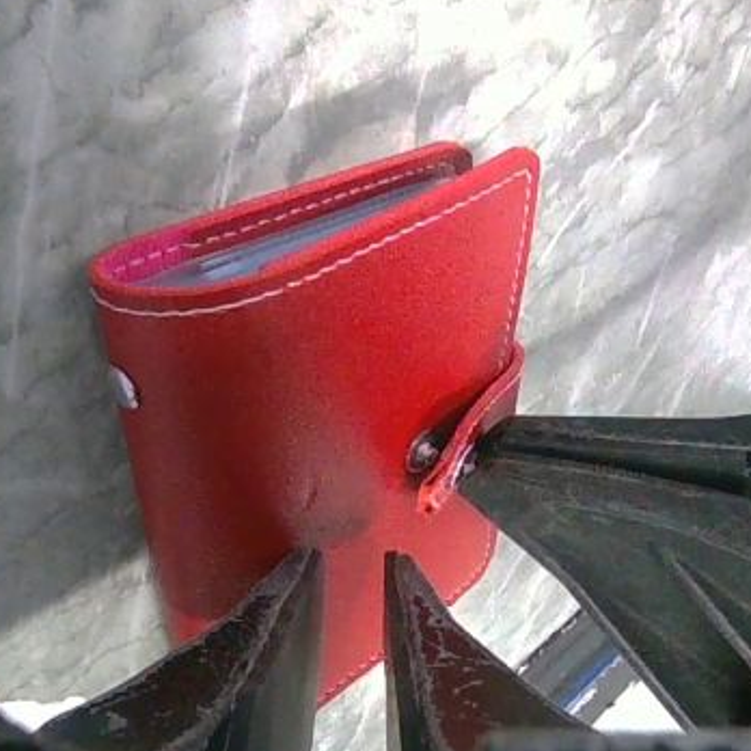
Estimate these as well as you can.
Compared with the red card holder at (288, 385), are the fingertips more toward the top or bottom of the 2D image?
The fingertips are closer to the bottom edge than the red card holder at (288, 385).
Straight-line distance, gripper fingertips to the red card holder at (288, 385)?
45 mm from the fingertips.
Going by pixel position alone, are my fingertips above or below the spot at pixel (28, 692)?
In the image, the fingertips are above the spot at pixel (28, 692).
